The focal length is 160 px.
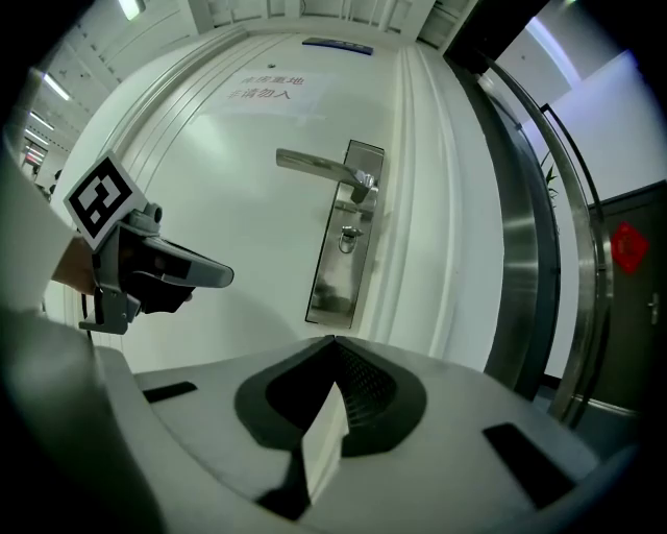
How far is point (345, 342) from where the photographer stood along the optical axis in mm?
98

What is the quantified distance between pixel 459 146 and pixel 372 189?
0.914 ft

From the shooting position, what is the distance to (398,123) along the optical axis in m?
0.26

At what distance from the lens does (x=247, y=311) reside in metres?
0.22

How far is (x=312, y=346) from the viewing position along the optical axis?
0.09 metres

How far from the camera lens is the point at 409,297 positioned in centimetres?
20.7

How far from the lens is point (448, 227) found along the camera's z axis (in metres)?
0.21

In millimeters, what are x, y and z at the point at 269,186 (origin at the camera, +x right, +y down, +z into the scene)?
(-108, -129, 238)

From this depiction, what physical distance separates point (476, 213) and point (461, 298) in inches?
7.18

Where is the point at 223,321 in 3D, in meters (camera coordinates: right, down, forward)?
(-0.175, 0.093, 0.212)

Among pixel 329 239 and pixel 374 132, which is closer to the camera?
pixel 329 239

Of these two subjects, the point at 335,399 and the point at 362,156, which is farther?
the point at 362,156

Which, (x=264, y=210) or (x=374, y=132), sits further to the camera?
(x=374, y=132)

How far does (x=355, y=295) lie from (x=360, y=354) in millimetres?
148

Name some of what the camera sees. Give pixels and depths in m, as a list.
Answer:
- handle (323, 165): 0.176 m
- key (347, 237): 0.235 m

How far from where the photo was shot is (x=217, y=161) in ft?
0.76

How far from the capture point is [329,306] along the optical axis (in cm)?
22.7

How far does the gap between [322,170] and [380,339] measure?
0.780 feet
